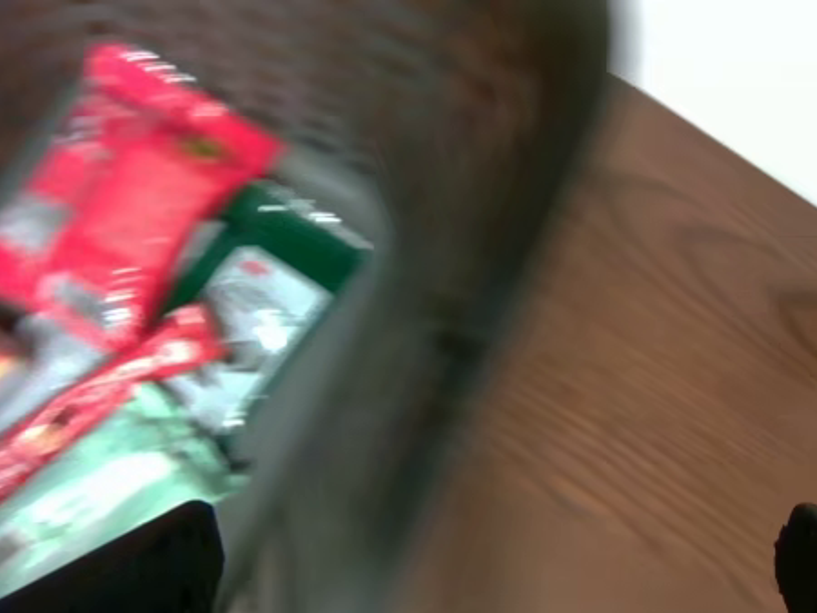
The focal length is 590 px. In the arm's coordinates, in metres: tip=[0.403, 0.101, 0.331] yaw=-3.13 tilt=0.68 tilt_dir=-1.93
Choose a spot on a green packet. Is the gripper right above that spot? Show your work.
Green packet: pixel (264, 289)
Going straight down, the gripper lands at: (355, 454)
Error right in the picture ≈ -0.064 m
Error up in the picture ≈ 0.105 m
Picture right, in the arm's axes = (cos(yaw), sin(yaw)) = (cos(-3.13), sin(-3.13)) = (-1.000, -0.012)
Picture up, in the arm's axes = (-sin(yaw), cos(yaw)) = (0.012, -1.000)
Move = error right × picture right + error up × picture up = -0.064 × (-1.000, -0.012) + 0.105 × (0.012, -1.000) = (0.065, -0.104) m
New position = tip + move = (0.403, 0.101) + (0.065, -0.104) = (0.468, -0.003) m
Length of the move = √(0.065² + (-0.104)²) = 0.123 m
Lined up (within 0.02 m)? 0.123 ≥ 0.02, so no
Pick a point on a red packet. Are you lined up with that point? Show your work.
Red packet: pixel (111, 178)
Going straight down, the gripper lands at: (355, 454)
Error right in the picture ≈ -0.149 m
Error up in the picture ≈ 0.157 m
Picture right, in the arm's axes = (cos(yaw), sin(yaw)) = (cos(-3.13), sin(-3.13)) = (-1.000, -0.012)
Picture up, in the arm's axes = (-sin(yaw), cos(yaw)) = (0.012, -1.000)
Move = error right × picture right + error up × picture up = -0.149 × (-1.000, -0.012) + 0.157 × (0.012, -1.000) = (0.151, -0.155) m
New position = tip + move = (0.403, 0.101) + (0.151, -0.155) = (0.554, -0.054) m
Length of the move = √(0.151² + (-0.155)²) = 0.216 m
Lined up (within 0.02 m)? 0.216 ≥ 0.02, so no
